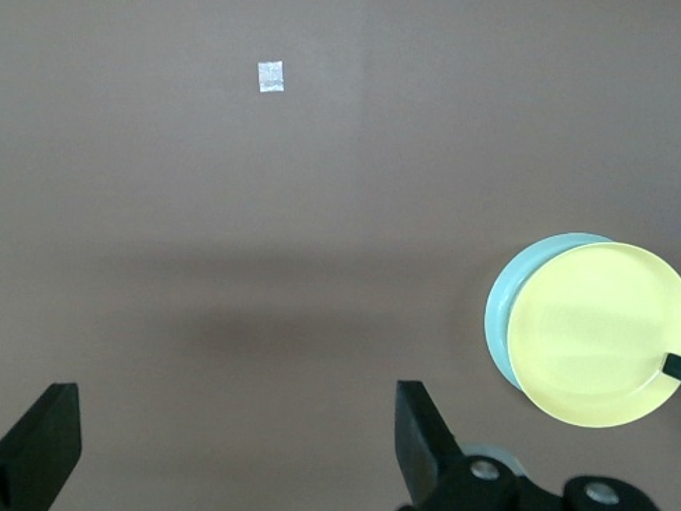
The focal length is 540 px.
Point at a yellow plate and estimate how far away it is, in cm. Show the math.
Location: (597, 317)
Endpoints: (602, 243), (602, 425)
Apparent span = 425 − 243 = 182 px
True span ≈ 18.2 cm
Distance = focal length × true span / apparent span = 540 × 18.2 / 182 = 54.0 cm
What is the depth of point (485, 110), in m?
0.535
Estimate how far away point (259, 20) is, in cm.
53.3
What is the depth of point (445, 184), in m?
0.542
